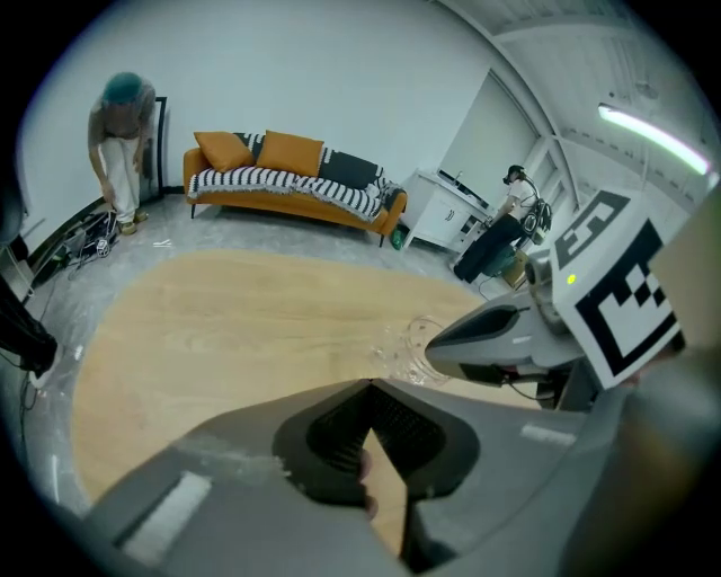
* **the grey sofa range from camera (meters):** no grey sofa in view
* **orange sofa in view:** yes
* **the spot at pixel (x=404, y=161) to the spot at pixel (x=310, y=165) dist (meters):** 0.97
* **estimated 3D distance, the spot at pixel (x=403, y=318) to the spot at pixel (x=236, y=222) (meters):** 1.40
